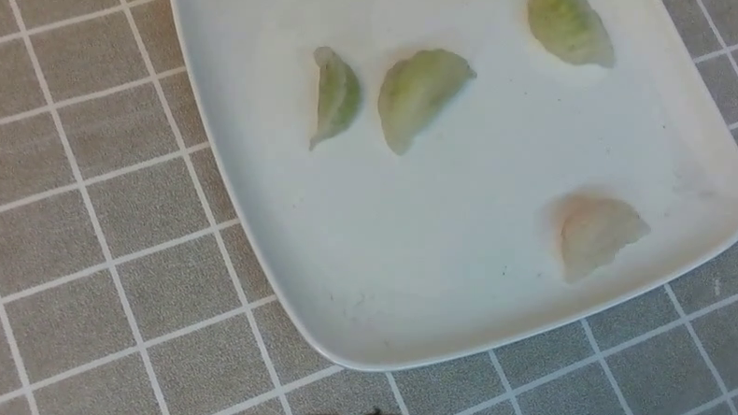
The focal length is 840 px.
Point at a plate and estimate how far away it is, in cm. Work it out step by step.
Pixel: (261, 153)
Edges: (224, 178), (669, 16)
Apparent span = sqrt((669 - 224)^2 + (178 - 16)^2) = 474 px
Real span ≈ 23.5 cm
Depth = focal length * real span / apparent span = 840 * 23.5 / 474 = 41.6 cm
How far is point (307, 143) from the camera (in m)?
0.394
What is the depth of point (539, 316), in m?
0.379
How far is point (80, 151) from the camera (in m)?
0.383
